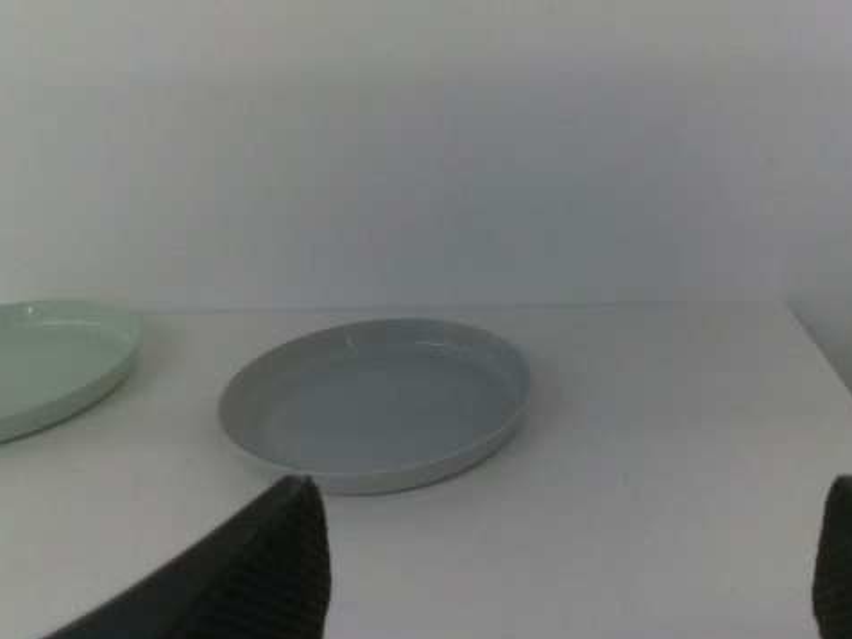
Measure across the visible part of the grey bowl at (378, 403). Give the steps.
Real size ≈ 18.2 cm
Edge pixels: (219, 407), (525, 407)
Apparent size = 525 - 219 = 306 px
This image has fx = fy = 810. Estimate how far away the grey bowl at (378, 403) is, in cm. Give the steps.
Distance = focal length · real size / apparent size = 810 · 18.2 / 306 = 48.2 cm
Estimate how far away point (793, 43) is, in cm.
57.0
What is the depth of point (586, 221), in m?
0.624
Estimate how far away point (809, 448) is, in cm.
46.4
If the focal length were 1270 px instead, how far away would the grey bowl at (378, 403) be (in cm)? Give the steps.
Distance = focal length · real size / apparent size = 1270 · 18.2 / 306 = 75.5 cm
